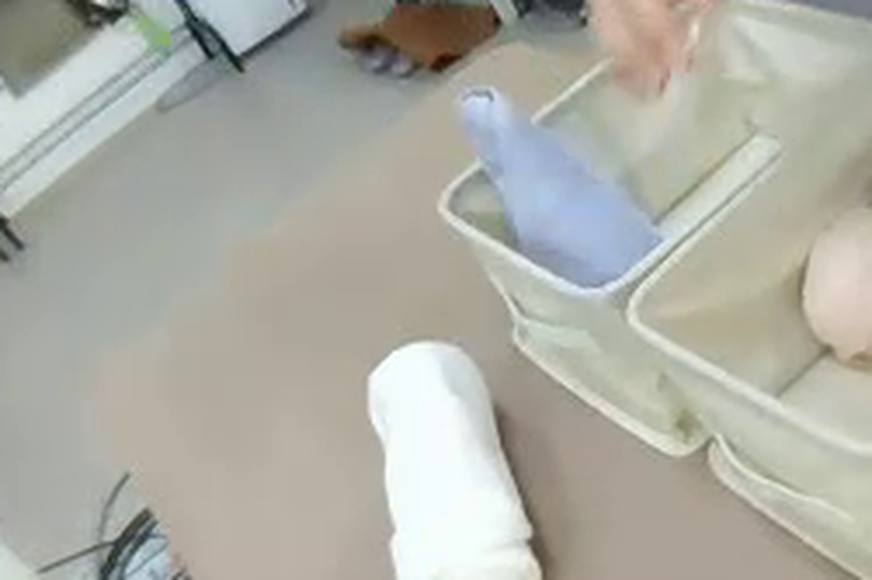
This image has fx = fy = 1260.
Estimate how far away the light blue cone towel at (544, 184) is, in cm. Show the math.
True size ≈ 7.2 cm
Opposite edges: (507, 220), (583, 149)
Size in the image = √((583 − 507)² + (220 − 149)²) = 104 px
Depth = focal length × true size / size in the image = 1260 × 7.2 / 104 = 87.2 cm
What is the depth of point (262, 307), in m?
1.178
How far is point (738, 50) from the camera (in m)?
0.935
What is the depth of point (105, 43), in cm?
430.0
